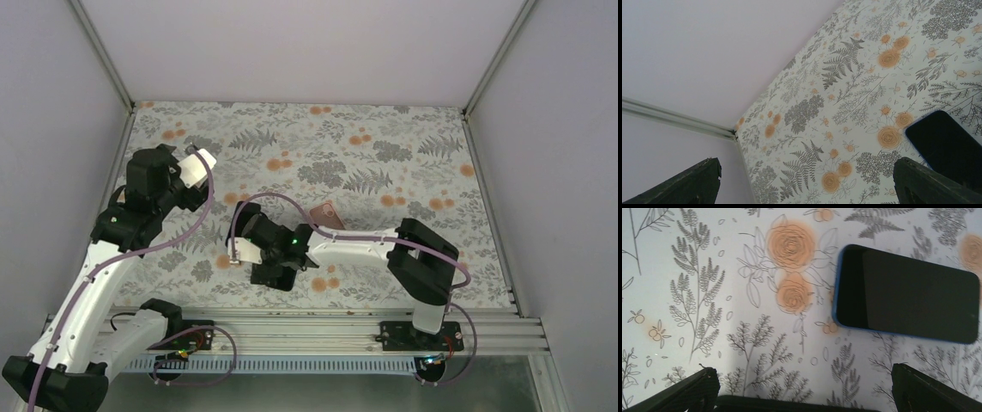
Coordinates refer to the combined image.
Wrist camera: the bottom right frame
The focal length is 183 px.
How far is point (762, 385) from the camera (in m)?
0.14
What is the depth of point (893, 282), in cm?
15.9
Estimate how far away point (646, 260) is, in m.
0.13
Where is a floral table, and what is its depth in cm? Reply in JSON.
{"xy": [686, 272], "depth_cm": 13.1}
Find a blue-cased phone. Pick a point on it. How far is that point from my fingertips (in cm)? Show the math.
Where the fingertips would meet: pixel (806, 376), depth ≈ 9.5 cm
Blue-cased phone: pixel (906, 295), depth ≈ 16.1 cm
Ahead = object depth − fingertip depth = 16.1 − 9.5 = 6.6 cm
Right of the fingertips ≈ 9.0 cm
Down from the fingertips ≈ -4.8 cm
Distance = √(ahead² + right² + down²) = √(6.6² + 9.0² + (-4.8)²) = 12.1 cm
